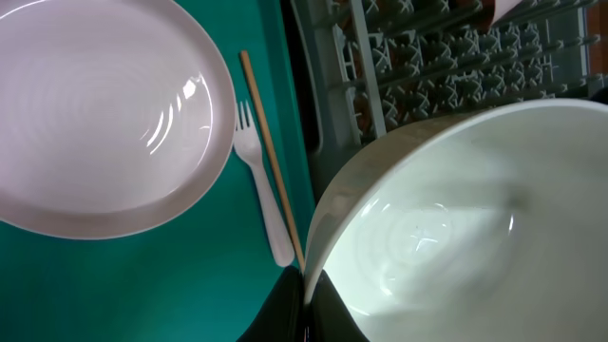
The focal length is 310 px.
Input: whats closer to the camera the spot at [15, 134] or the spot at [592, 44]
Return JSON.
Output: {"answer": "spot at [15, 134]"}
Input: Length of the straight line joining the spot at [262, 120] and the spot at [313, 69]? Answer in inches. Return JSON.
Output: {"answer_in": 2.5}
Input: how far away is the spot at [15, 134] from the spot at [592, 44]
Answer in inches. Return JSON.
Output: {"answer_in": 27.6}
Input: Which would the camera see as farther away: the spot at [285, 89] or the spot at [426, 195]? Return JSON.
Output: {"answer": "spot at [285, 89]"}
